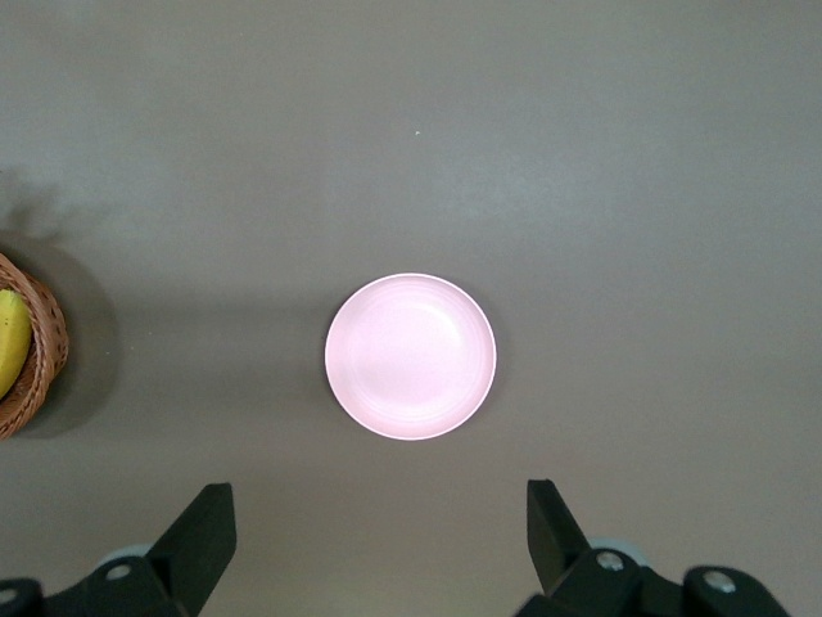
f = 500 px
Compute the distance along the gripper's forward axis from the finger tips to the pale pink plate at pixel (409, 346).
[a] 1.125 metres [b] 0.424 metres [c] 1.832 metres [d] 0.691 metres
[b] 0.424 metres
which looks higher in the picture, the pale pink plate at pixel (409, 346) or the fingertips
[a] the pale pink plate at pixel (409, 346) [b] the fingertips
[a] the pale pink plate at pixel (409, 346)
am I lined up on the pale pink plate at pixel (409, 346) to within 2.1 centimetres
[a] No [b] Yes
[a] No
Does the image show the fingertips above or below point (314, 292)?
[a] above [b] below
[b] below
